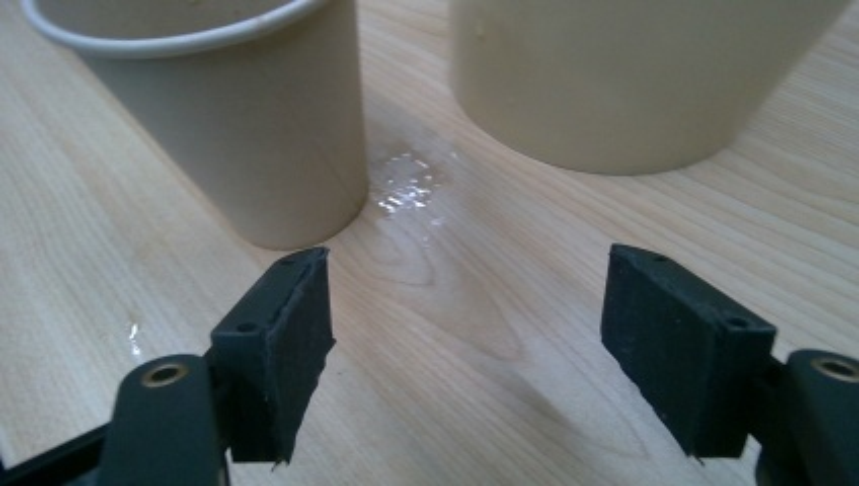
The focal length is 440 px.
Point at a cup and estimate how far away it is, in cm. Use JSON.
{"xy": [616, 86], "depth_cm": 13.8}
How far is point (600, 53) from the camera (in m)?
0.13
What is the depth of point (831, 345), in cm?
12.9
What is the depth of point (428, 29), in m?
0.23
